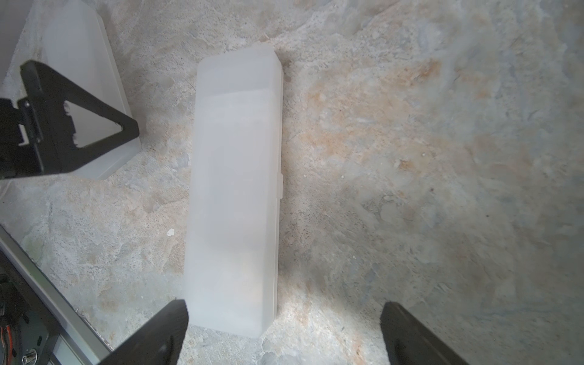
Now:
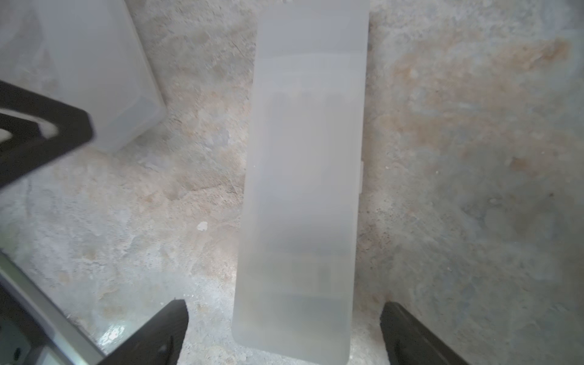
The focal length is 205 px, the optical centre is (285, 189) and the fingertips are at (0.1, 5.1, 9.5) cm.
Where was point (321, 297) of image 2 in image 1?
[246, 285]
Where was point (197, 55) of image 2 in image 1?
[166, 97]
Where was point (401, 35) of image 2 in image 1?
[312, 67]
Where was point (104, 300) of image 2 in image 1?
[101, 297]
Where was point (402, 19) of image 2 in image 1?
[313, 54]
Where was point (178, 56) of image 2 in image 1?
[152, 99]
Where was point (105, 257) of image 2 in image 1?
[102, 261]
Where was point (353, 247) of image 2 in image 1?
[273, 243]
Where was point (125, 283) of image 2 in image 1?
[116, 281]
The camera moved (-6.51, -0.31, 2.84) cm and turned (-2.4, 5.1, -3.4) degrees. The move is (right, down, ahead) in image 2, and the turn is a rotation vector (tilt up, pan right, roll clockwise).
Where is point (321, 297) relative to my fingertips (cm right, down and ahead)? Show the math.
In image 1: (246, 285)
Lens distortion: small
With the camera's turn undone = (246, 285) rotated by (2.4, -5.1, 3.4) degrees = (222, 274)
Parallax in x = 222 - 321 = -99 px
Pixels from centre = 222 - 285 = -63 px
Depth = (focal length * move right - pixels from centre * move ahead) / parallax = (205 * (-6.51) - (-63) * 2.84) / (-99) = (-1334.55 - (-178.92)) / (-99) = -1155.63 / (-99) = 11.7 cm
Right of the camera ≈ 2.1 cm
Down from the camera ≈ 5.7 cm
From the fingertips = (right, down, depth) - fingertips = (2.1, 5.7, 11.7) - (0.1, 5.1, 9.5) = (2.0, 0.6, 2.2) cm
Between the fingers? no
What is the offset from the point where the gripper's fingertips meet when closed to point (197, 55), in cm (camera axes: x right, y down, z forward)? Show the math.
In image 1: (166, 97)
Lens distortion: small
With the camera's turn undone = (166, 97) rotated by (2.4, -5.1, 3.4) degrees = (144, 73)
Parallax in x = 144 - 197 = -53 px
Pixels from centre = 144 - 285 = -141 px
Depth = (focal length * move right - pixels from centre * move ahead) / parallax = (205 * (-6.51) - (-141) * 2.84) / (-53) = (-1334.55 - (-400.44)) / (-53) = -934.11 / (-53) = 17.6 cm
Right of the camera ≈ -7.5 cm
Down from the camera ≈ -10.8 cm
From the fingertips = (right, down, depth) - fingertips = (-7.5, -10.8, 17.6) - (0.1, 5.1, 9.5) = (-7.6, -15.9, 8.1) cm
Between the fingers? no
